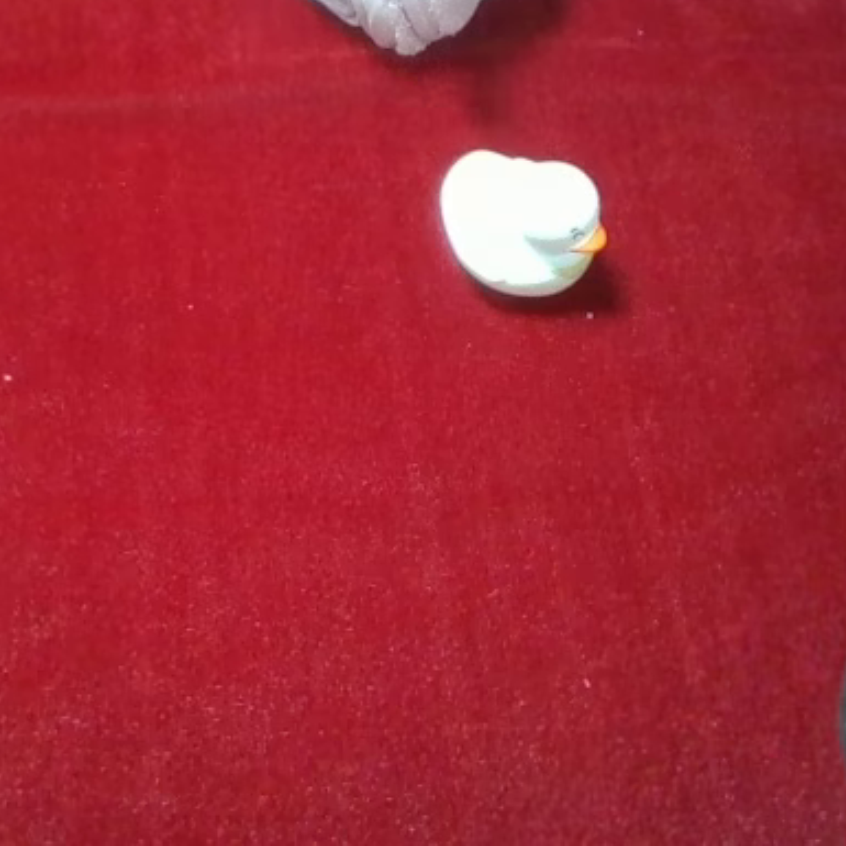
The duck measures 5.0 cm across.
